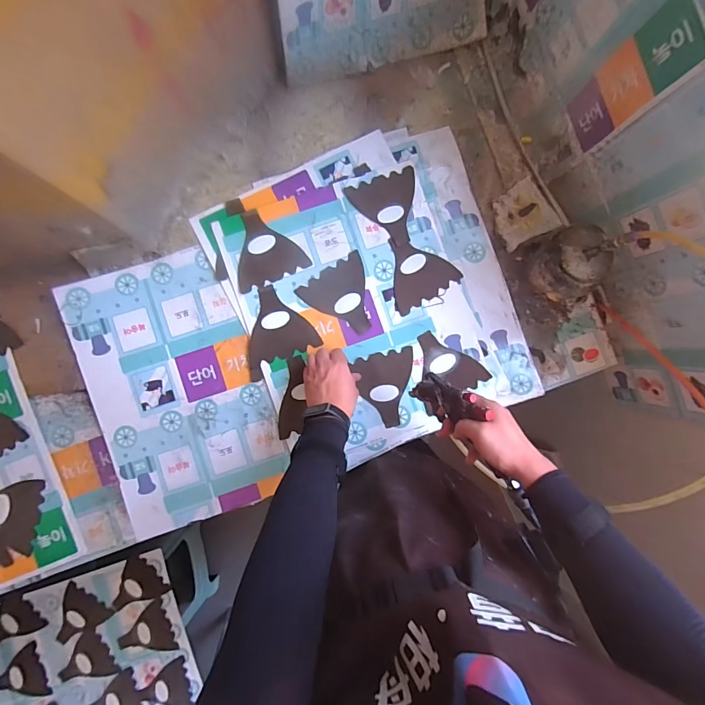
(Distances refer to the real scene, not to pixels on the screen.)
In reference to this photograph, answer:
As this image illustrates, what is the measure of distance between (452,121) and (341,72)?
220 millimetres

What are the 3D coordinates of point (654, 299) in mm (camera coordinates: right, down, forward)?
(459, -82, 581)

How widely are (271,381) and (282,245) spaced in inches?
9.36

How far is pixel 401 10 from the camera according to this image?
0.618 meters

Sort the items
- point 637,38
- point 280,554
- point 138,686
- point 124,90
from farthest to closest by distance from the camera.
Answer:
point 138,686, point 637,38, point 124,90, point 280,554

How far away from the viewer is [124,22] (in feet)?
1.263

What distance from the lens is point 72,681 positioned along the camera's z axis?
93.7 centimetres

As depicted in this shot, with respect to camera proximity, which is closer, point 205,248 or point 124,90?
point 124,90

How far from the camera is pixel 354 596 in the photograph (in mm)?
410

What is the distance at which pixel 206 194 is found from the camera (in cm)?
64.7

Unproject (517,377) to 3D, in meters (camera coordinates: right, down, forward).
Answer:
(0.292, 0.043, 0.681)

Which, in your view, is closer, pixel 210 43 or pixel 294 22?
pixel 210 43

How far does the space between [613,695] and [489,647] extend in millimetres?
69

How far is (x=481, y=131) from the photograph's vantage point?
685mm

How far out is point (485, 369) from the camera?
0.674 metres

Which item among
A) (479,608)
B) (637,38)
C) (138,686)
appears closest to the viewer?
(479,608)

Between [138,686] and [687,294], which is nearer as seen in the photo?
[687,294]

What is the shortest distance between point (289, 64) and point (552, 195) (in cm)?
51.3

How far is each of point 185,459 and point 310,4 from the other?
0.761 meters

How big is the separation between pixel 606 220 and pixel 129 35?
0.697m

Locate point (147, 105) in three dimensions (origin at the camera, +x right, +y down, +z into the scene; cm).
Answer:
(-26.0, -31.3, 46.4)

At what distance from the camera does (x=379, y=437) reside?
668 mm

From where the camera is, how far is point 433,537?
0.446 meters
